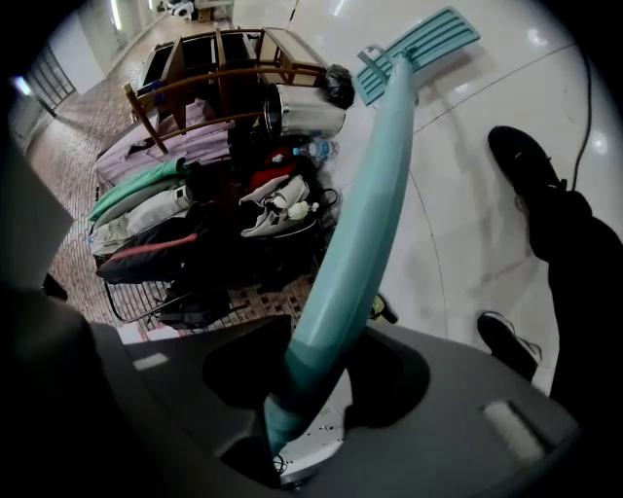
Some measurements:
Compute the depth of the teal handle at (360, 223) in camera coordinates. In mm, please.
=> 79 mm
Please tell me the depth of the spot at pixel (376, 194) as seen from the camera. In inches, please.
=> 3.2 in
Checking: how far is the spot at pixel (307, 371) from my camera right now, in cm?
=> 6.5 cm
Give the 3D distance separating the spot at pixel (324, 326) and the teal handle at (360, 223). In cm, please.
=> 5.9 cm
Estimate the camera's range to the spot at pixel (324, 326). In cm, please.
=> 7.1 cm
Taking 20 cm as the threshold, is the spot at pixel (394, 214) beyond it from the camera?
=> No
